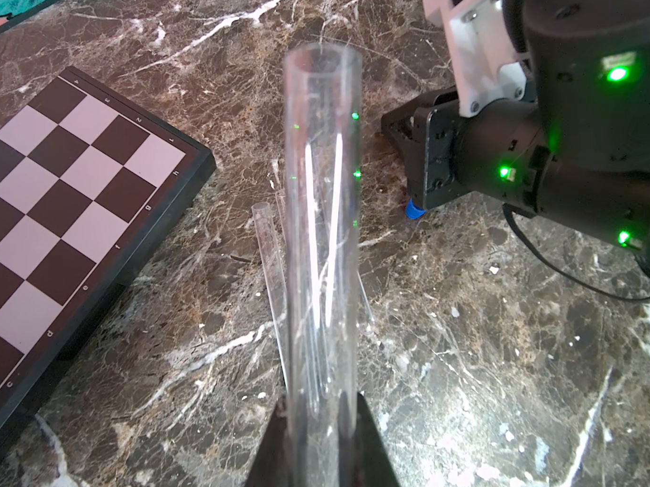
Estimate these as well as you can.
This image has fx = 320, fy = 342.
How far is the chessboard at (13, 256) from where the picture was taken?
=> Around 20.8 centimeters.
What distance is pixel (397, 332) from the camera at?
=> 25.5 centimeters.
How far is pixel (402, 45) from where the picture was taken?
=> It's roughly 33.7 centimeters from the lens.
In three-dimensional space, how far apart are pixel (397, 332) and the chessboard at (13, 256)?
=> Approximately 27.7 centimeters.
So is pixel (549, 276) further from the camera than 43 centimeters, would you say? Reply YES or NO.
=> NO
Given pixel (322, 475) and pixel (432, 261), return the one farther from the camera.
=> Farther: pixel (432, 261)
